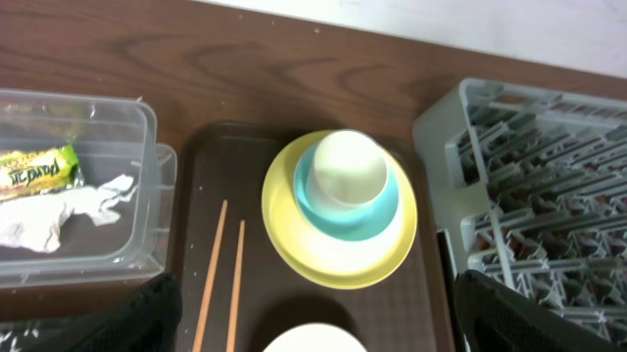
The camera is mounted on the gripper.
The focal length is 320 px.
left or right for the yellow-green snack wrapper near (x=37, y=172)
Left.
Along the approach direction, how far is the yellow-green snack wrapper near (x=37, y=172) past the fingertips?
0.197 metres.
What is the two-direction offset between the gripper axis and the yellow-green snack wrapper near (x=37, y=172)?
Left 0.263 metres, down 0.055 metres.
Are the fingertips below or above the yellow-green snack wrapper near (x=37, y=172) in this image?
Below.
